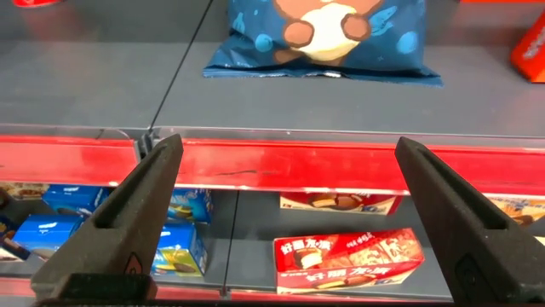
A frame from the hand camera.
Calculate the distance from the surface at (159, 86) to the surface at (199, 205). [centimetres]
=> 34.1
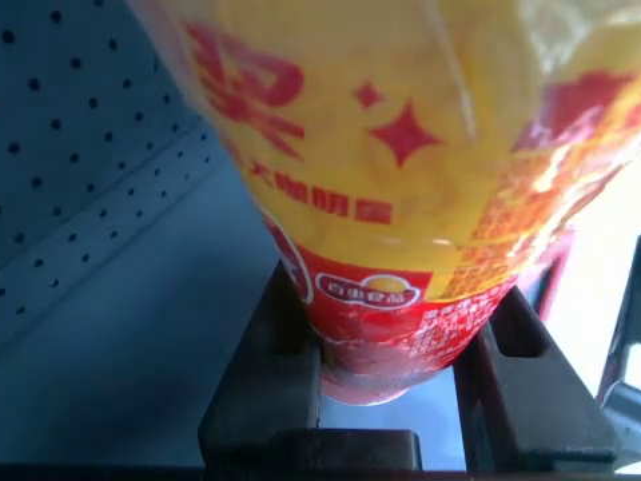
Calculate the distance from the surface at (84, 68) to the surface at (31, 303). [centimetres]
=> 15.2
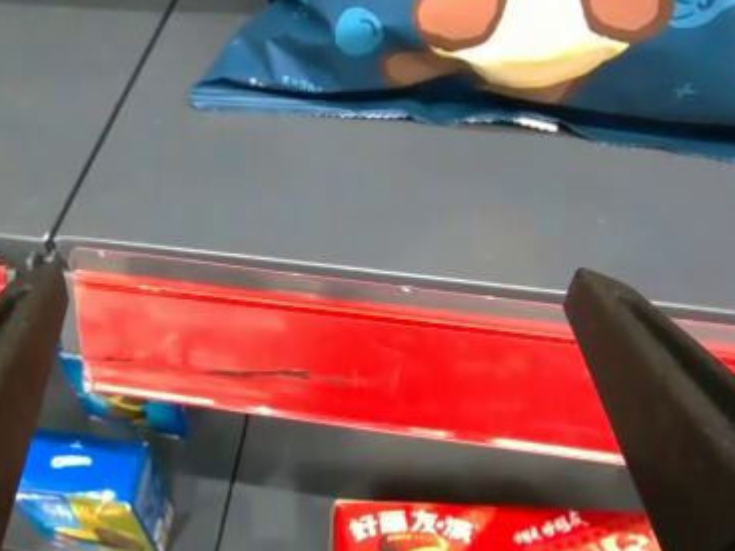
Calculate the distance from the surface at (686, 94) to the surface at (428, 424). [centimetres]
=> 12.0
